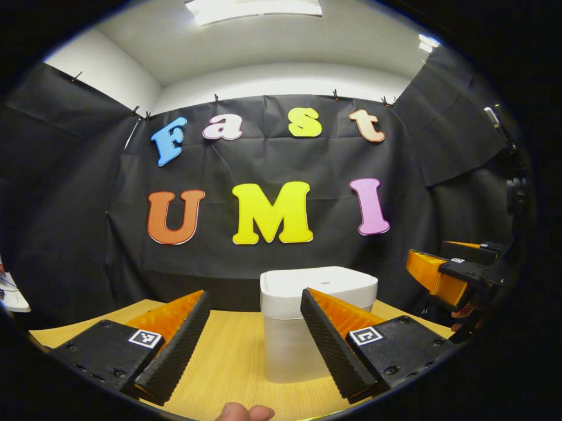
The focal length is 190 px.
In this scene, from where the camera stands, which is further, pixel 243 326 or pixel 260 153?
pixel 260 153

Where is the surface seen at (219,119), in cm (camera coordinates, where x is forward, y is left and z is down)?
(86.5, 31.4, -56.6)

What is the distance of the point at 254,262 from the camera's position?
716 millimetres

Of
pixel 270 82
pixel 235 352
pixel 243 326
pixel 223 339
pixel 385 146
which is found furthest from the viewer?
pixel 270 82

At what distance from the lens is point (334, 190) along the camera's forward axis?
2.645ft

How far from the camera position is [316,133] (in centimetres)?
89.2

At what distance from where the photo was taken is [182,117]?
848mm

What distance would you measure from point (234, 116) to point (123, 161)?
2.228 ft

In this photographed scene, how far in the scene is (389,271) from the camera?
0.715 meters

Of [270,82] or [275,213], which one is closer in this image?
[275,213]

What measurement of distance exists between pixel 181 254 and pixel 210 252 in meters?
0.137

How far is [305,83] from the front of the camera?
3.597 ft

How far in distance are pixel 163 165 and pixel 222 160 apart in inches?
12.67

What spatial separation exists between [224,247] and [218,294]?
9.15 inches

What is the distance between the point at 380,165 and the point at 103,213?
54.88 inches

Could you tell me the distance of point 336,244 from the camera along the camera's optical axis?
747 mm

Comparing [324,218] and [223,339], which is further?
[324,218]

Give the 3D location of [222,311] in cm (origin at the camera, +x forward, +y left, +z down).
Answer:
(60.8, 21.8, 45.2)

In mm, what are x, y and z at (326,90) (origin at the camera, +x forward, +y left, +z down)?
(1051, -364, -971)

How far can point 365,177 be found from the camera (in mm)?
814

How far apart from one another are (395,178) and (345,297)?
2.707 feet

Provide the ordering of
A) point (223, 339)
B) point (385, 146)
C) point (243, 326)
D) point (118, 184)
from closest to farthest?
point (223, 339) → point (243, 326) → point (118, 184) → point (385, 146)

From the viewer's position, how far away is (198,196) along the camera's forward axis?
785mm
